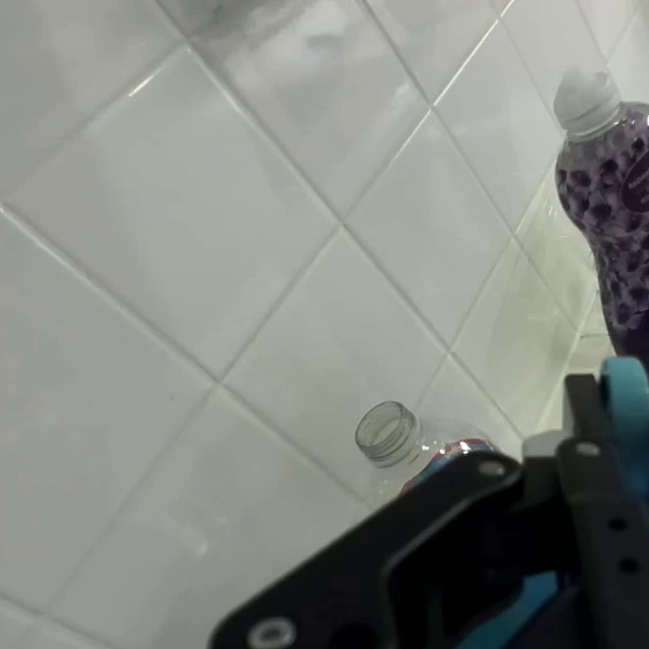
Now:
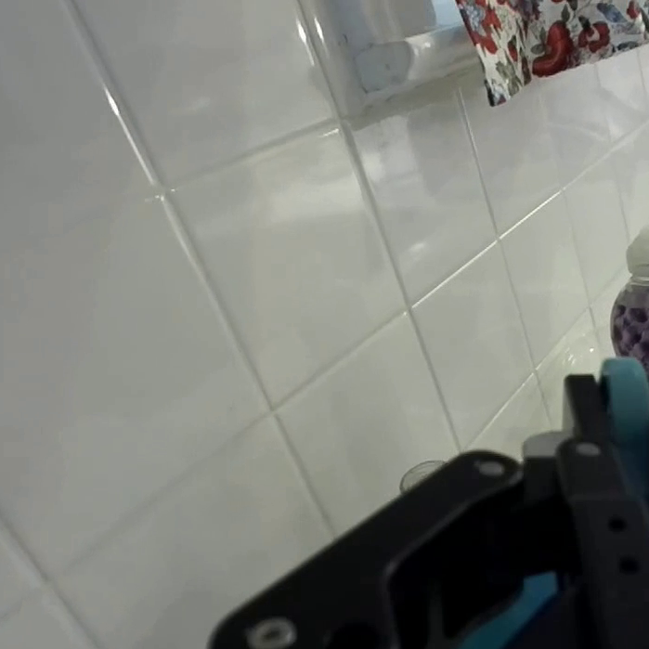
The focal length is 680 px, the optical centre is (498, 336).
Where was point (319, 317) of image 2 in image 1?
[240, 269]
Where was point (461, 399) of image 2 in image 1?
[435, 295]
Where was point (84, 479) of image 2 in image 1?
[38, 516]
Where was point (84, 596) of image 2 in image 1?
[85, 613]
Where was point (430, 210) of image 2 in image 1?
[335, 104]
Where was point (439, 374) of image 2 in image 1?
[401, 279]
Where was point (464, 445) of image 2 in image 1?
[451, 338]
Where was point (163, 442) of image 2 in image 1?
[109, 453]
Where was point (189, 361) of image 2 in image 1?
[106, 367]
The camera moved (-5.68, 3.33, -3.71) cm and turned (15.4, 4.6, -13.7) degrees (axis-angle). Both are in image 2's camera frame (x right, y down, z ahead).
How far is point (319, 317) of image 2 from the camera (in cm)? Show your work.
In image 1: (240, 269)
Lens distortion: small
Without the rotation = (240, 269) rotated by (-15.4, -4.6, 13.7) degrees = (179, 384)
Shift in x = 179 - 319 = -140 px
Pixels from centre = 179 - 498 = -319 px
Depth = (focal length * move right - pixels from centre * move ahead) / shift = (680 * (-5.68) - (-319) * (-3.71)) / (-140) = (-3862.4 - 1183.49) / (-140) = -5045.89 / (-140) = 36.0 cm
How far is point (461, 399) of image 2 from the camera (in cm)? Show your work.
In image 1: (435, 295)
Lens distortion: small
Without the rotation = (435, 295) rotated by (-15.4, -4.6, 13.7) degrees = (368, 458)
Shift in x = 368 - 461 = -93 px
Pixels from centre = 368 - 498 = -130 px
Depth = (focal length * move right - pixels from centre * move ahead) / shift = (680 * (-5.68) - (-130) * (-3.71)) / (-93) = (-3862.4 - 482.3) / (-93) = -4344.7 / (-93) = 46.7 cm
